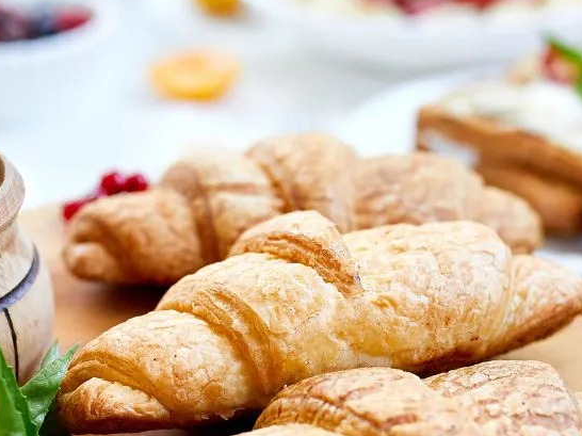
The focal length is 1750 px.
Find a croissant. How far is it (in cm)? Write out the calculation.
Position in the image: (317, 321)
Edge pixels: (63, 382), (566, 269)
Size in pixels = sqrt((566 - 63)^2 + (382 - 269)^2) = 516 px
Physical size ≈ 14.0 cm
Depth = focal length * physical size / size in pixels = 1750 * 14.0 / 516 = 47.5 cm
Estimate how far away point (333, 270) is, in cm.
47.4
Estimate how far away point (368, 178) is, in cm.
54.7
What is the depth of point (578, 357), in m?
0.521
